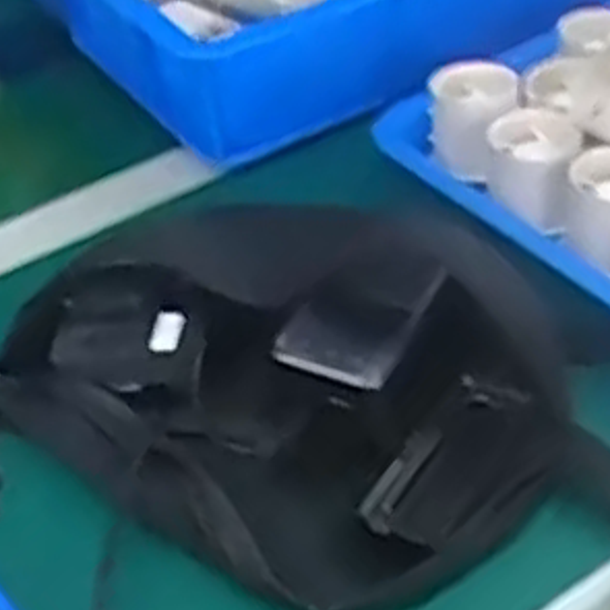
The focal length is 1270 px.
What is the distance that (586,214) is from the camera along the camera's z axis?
662 mm

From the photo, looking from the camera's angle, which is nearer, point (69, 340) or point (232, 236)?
point (69, 340)

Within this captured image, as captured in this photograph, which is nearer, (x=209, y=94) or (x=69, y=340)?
(x=69, y=340)

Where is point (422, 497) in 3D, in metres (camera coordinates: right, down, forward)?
(0.058, 0.094, 0.626)

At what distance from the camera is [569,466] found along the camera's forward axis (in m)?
0.55

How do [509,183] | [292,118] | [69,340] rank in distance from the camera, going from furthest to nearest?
[292,118] > [509,183] > [69,340]

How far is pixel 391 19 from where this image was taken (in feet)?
2.59

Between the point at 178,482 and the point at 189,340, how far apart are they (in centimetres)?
7.8

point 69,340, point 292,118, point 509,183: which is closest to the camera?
point 69,340

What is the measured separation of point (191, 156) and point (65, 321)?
0.631 feet

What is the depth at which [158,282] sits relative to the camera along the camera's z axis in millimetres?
631

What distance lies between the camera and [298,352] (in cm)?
56.9

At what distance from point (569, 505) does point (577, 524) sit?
0.01 metres

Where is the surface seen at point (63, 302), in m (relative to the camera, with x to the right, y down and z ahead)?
(-0.120, -0.001, 0.632)

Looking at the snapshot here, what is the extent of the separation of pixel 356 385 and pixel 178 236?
8.19 inches

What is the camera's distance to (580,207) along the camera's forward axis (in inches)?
26.07

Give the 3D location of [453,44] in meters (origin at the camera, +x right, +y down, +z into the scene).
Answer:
(0.098, -0.171, 0.823)

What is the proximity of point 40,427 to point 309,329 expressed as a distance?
13.6 cm

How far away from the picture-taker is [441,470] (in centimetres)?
62.2

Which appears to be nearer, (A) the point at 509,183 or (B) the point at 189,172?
(A) the point at 509,183

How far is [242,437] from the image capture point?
1.951 ft

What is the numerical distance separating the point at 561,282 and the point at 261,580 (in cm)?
21.9

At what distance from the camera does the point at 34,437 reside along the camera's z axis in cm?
60.8
